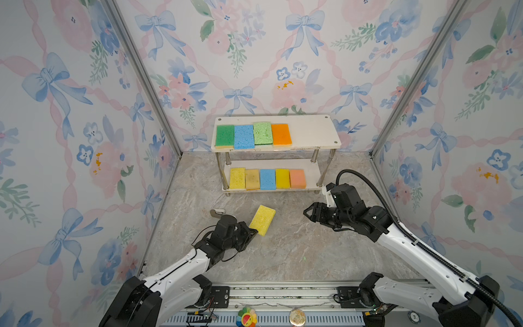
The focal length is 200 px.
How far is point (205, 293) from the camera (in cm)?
65.7
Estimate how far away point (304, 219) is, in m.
0.964
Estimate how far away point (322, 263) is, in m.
0.838
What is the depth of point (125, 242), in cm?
78.9
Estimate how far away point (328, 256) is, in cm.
85.5
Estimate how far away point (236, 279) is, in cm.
79.7
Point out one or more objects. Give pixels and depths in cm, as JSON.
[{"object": "blue sponge", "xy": [267, 177], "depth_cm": 101.9}, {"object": "yellow sponge front", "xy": [282, 180], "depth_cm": 100.1}, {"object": "dark green sponge", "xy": [224, 137], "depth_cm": 77.0}, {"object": "salmon pink sponge", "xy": [297, 177], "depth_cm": 101.2}, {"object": "blue sponge by shelf", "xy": [244, 136], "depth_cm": 78.2}, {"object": "orange sponge", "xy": [281, 137], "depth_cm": 77.8}]
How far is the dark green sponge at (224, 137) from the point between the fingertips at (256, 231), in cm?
40.3
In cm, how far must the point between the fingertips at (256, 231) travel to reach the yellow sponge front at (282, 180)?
28.5
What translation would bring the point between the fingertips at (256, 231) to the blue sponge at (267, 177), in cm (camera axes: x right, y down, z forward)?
5.0, -22.2, 17.0
